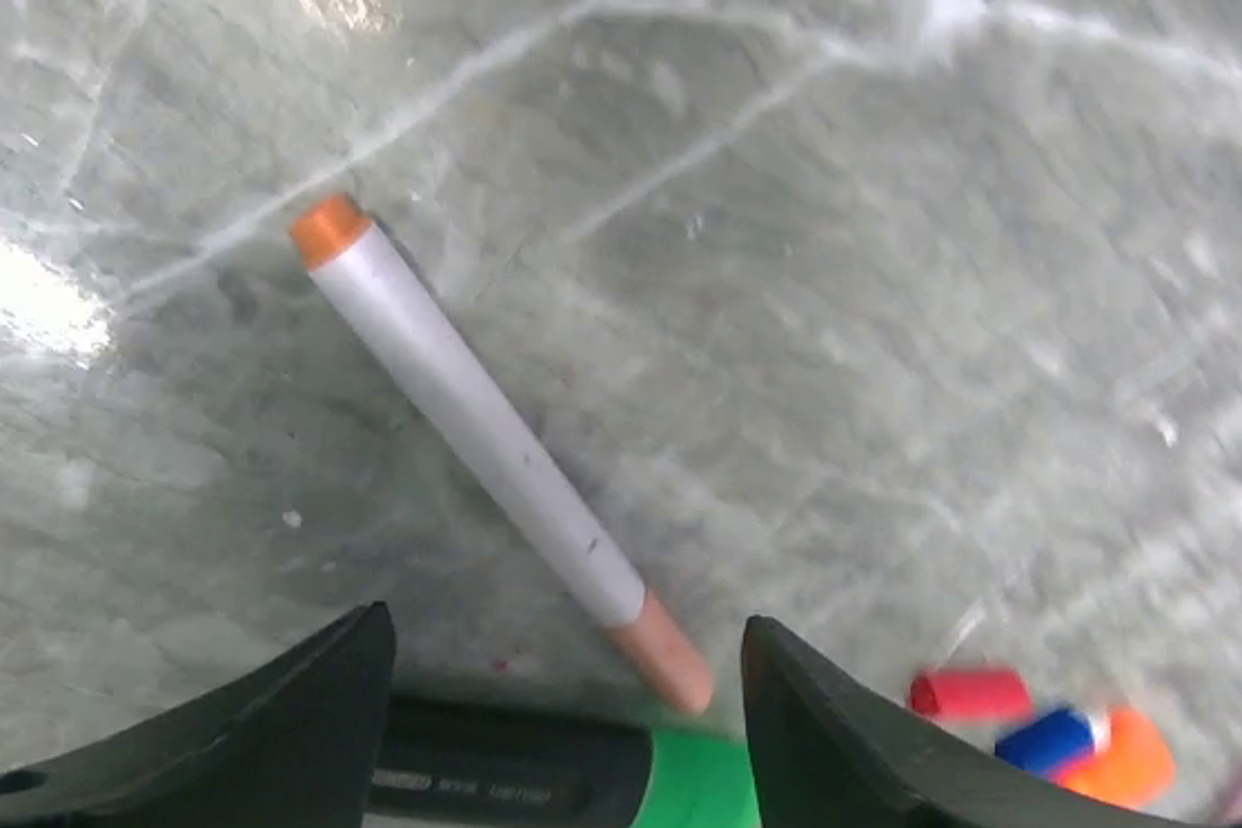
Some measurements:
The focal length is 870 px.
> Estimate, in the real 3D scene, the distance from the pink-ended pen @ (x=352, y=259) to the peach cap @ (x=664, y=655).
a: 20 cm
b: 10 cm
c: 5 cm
b: 10 cm
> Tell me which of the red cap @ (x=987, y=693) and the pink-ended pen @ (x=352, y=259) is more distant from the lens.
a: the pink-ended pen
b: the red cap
b: the red cap
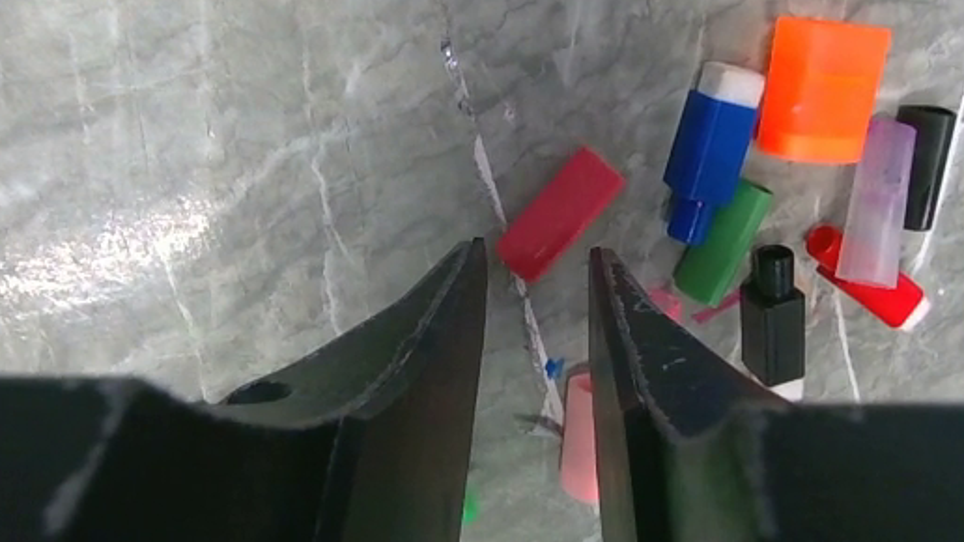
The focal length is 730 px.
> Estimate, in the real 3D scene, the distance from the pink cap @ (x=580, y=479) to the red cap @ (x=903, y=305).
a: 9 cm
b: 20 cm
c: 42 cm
a: 9 cm
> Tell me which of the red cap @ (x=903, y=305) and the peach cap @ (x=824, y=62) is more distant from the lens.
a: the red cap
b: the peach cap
a: the red cap
